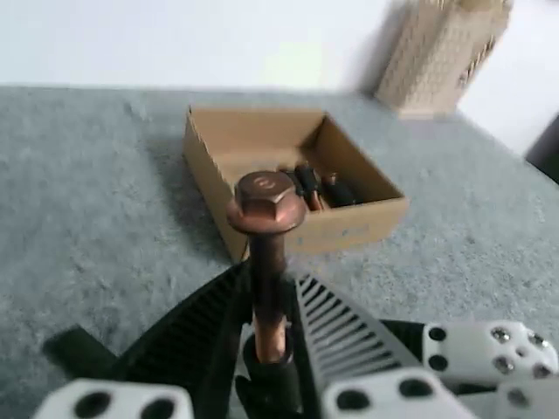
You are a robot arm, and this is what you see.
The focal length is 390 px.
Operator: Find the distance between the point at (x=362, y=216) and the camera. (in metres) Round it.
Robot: 0.32
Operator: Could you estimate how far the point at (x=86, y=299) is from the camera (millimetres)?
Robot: 244
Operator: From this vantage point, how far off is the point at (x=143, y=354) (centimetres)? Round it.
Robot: 9
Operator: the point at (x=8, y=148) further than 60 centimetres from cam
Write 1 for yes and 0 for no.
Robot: 0
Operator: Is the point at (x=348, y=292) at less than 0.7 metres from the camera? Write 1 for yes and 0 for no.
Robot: 1
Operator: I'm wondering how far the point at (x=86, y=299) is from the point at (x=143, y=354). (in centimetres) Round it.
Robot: 18
